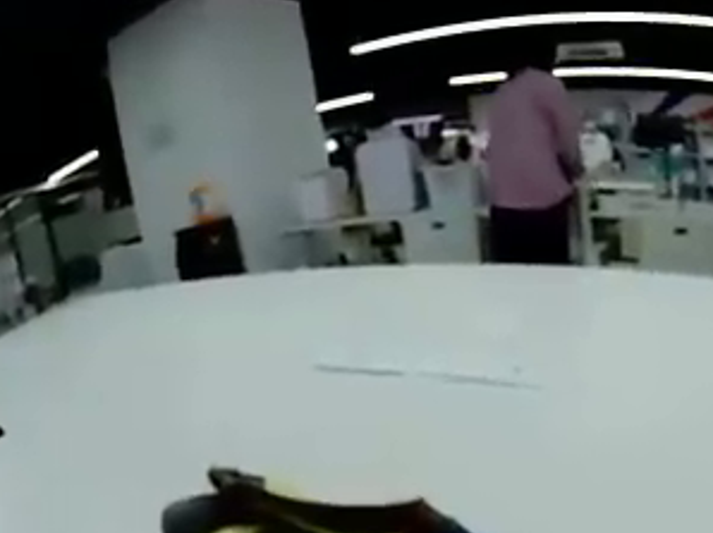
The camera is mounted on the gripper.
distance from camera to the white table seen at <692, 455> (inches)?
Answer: 13.1 in.
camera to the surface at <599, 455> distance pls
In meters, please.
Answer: 0.359 m.
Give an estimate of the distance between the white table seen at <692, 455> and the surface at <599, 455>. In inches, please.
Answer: 3.4 in.
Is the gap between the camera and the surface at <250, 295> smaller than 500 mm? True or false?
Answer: False.
